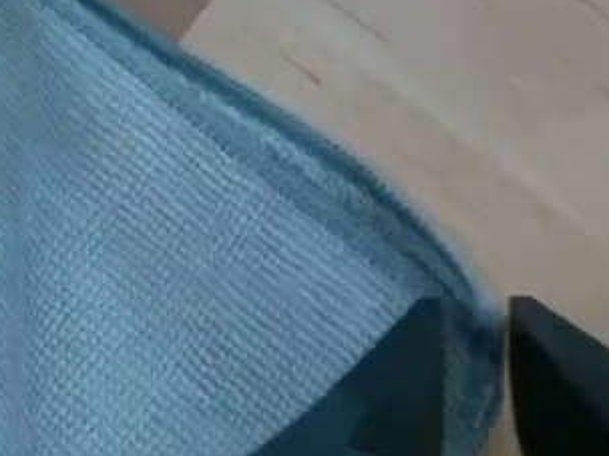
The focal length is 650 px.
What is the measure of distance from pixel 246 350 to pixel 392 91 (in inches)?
2.31

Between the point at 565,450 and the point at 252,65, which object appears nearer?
the point at 565,450

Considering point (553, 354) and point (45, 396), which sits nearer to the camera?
point (553, 354)

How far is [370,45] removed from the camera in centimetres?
13.4

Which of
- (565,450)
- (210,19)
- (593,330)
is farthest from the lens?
(210,19)

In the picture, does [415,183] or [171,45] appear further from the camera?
[171,45]

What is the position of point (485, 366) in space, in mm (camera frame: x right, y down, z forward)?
(31, 24, 109)

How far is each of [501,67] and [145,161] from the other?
76 mm

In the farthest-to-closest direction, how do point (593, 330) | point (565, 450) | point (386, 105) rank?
point (386, 105) > point (593, 330) > point (565, 450)

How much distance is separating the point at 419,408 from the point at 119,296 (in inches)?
3.54

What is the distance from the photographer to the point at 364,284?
0.121 metres

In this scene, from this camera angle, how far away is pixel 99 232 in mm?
146

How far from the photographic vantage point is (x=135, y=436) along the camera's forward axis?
0.136m

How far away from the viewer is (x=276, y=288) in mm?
129

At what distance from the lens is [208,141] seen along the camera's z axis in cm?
14.0

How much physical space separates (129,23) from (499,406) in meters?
0.116

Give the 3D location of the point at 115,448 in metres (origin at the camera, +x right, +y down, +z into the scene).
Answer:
(-0.036, 0.044, 0.137)

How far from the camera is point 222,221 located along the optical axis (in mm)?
135

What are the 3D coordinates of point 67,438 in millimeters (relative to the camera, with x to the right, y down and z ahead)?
(-47, 42, 141)

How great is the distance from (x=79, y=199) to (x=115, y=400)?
4.3cm

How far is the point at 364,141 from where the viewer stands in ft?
0.431

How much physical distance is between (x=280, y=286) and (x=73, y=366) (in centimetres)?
4.8

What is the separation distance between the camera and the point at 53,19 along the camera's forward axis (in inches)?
6.36
